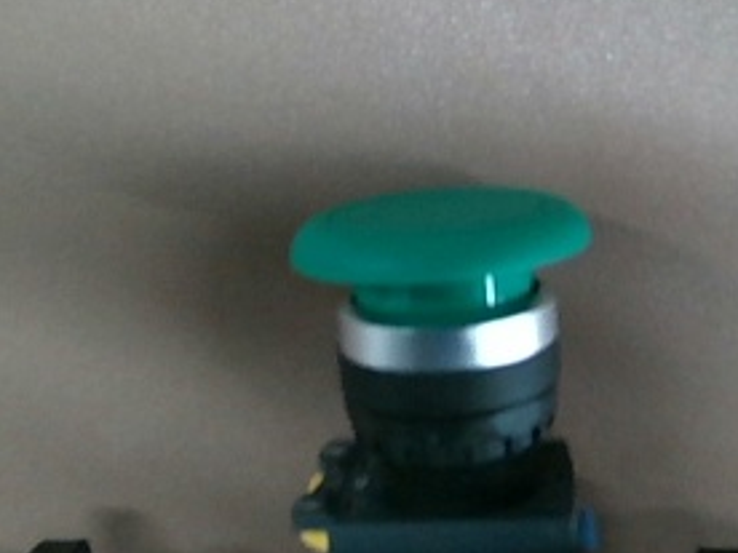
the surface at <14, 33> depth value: 16.0 cm
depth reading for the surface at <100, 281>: 16.5 cm
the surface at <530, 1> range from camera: 14.9 cm
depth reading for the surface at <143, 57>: 15.8 cm
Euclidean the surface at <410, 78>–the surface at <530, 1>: 2.1 cm
